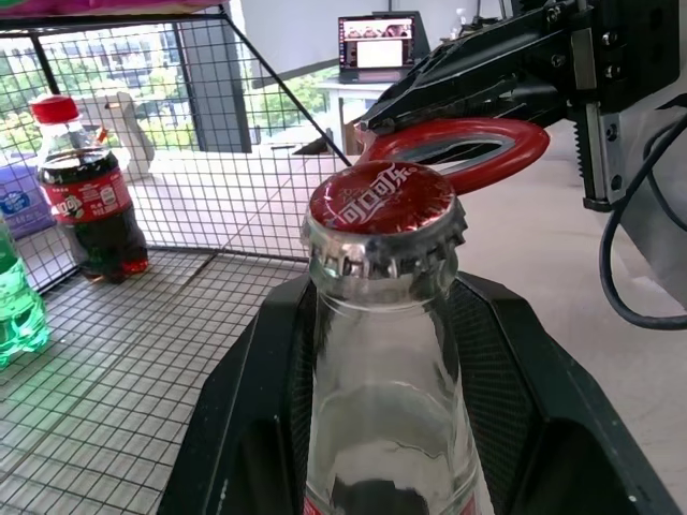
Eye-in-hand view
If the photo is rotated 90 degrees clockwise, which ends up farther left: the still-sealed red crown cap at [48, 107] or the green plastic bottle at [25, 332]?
The green plastic bottle
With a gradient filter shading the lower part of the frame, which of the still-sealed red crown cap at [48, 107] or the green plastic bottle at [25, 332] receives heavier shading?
The green plastic bottle
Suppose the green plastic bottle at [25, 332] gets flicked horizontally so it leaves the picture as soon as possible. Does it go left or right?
Left
